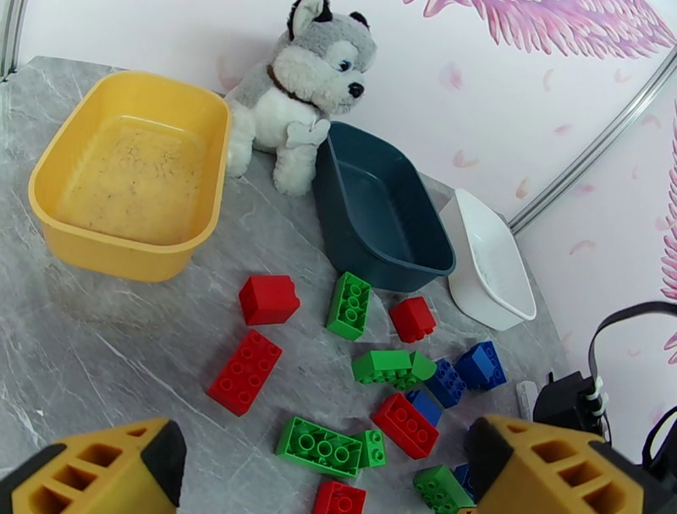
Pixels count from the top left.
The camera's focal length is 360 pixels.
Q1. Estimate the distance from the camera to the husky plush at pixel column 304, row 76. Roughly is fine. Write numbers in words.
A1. Thirty-one centimetres.

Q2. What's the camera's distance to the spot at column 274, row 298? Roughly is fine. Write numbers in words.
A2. Twenty-nine centimetres.

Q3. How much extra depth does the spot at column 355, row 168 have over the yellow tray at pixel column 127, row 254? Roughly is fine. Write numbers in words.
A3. Thirty-two centimetres.

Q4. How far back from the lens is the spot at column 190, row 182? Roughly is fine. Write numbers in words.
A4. Thirty-five centimetres.

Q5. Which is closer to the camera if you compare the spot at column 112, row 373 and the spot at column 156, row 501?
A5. The spot at column 156, row 501.

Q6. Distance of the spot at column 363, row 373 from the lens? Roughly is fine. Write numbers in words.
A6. Thirty-two centimetres.

